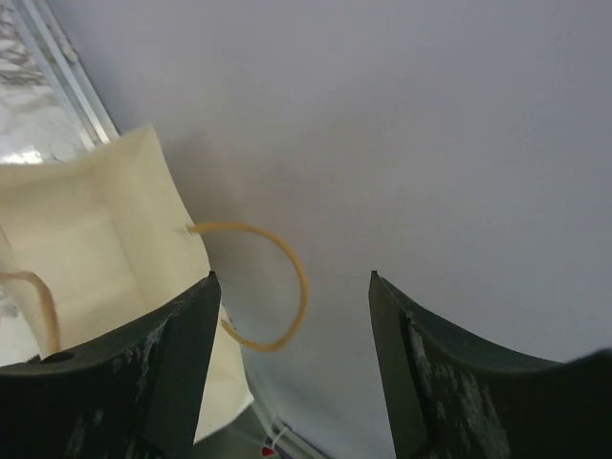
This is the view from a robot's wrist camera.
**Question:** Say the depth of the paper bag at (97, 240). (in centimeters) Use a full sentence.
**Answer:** The distance between the lens and the paper bag at (97, 240) is 45.8 cm.

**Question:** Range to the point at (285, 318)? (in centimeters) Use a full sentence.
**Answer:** The depth of the point at (285, 318) is 47.6 cm.

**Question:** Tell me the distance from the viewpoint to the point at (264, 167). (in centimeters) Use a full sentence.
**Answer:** The point at (264, 167) lies at roughly 36.0 cm from the camera.

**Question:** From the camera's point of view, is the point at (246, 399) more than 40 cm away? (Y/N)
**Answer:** N

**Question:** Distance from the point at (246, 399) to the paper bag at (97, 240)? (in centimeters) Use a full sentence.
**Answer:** The distance from the paper bag at (97, 240) to the point at (246, 399) is 29.9 cm.

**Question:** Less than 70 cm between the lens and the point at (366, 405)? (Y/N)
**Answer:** Y

